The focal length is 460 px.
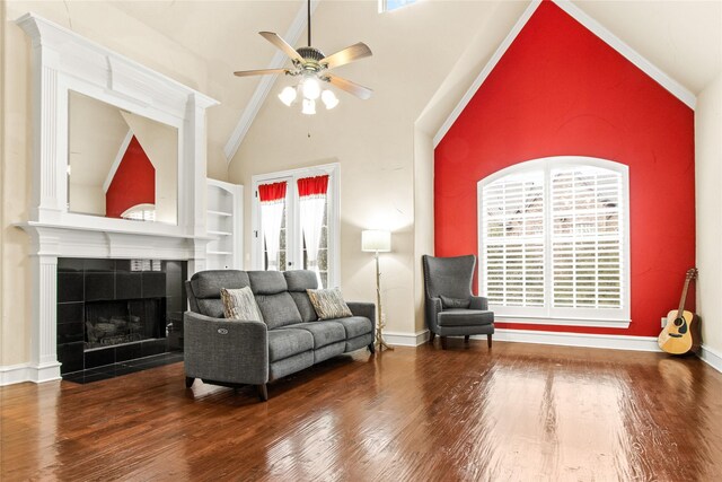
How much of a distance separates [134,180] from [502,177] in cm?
461

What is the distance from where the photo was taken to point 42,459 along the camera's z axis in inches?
98.7

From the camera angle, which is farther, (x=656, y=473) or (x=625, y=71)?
(x=625, y=71)

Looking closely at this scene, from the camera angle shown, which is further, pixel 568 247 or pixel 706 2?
pixel 568 247

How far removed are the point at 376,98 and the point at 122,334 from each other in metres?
4.29

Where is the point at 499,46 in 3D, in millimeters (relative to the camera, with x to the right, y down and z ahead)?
(1873, -2629, 6223)

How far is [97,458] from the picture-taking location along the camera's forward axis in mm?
2506

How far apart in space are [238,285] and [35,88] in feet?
8.60

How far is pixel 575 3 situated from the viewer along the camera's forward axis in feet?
18.7

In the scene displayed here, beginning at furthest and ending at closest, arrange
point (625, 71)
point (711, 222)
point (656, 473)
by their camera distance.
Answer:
point (625, 71), point (711, 222), point (656, 473)

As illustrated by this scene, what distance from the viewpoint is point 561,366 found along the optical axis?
4.69 meters

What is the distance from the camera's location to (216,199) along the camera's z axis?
731 centimetres

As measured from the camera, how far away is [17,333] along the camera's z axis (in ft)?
13.6

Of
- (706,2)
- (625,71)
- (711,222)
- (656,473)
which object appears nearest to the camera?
(656,473)

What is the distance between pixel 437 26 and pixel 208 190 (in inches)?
161

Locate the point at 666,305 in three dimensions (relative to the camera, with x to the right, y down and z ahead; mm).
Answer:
(3567, 752, 5367)

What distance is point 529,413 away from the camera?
3.24 meters

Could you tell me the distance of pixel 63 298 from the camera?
450 centimetres

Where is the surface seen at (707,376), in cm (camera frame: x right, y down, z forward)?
(320, 125, 423)

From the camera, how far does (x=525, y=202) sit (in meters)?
6.13

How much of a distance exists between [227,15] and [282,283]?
367cm

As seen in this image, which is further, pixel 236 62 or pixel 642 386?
pixel 236 62

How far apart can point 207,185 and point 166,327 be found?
2.07 metres
